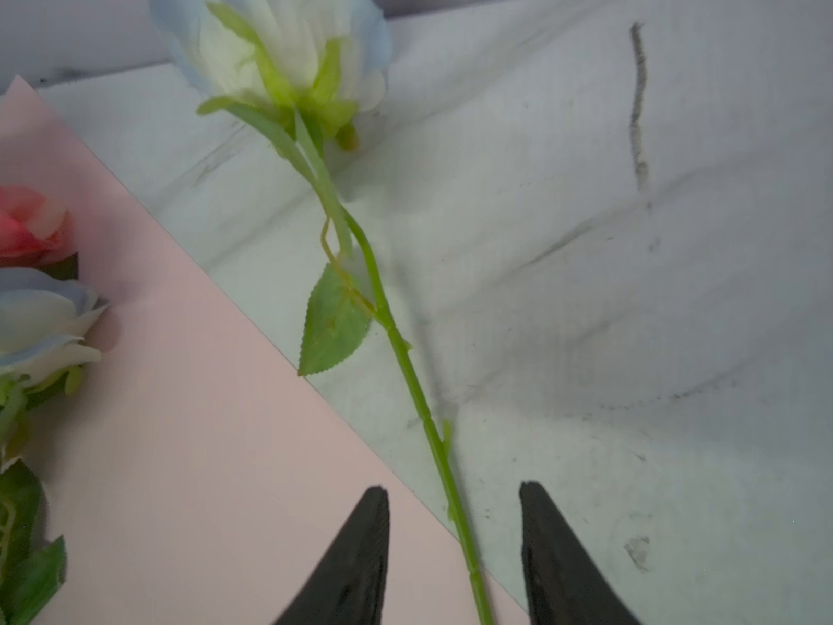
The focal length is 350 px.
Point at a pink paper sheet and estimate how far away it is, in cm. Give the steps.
Location: (200, 464)
Edges: (49, 535), (262, 335)
Size in pixels = sqrt((262 - 49)**2 + (535 - 335)**2) = 292 px
True size ~ 15.3 cm
Depth = focal length * true size / size in pixels = 350 * 15.3 / 292 = 18.3 cm
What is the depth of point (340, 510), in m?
0.15
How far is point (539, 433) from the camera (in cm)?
13.7
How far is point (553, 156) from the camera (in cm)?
15.0
